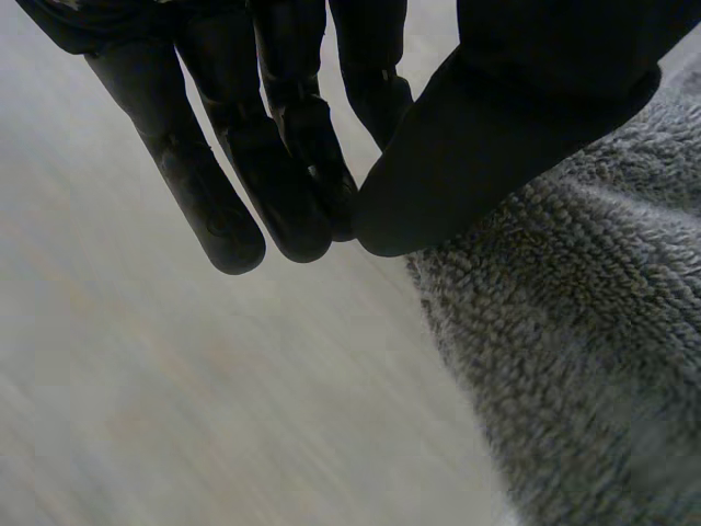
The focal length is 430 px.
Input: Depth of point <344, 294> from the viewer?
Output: 59.5 cm
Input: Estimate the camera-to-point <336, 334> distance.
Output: 58.0 cm
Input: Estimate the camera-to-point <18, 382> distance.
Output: 52.1 cm
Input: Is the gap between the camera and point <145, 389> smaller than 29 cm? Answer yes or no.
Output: no
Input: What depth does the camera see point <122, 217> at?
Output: 58.4 cm
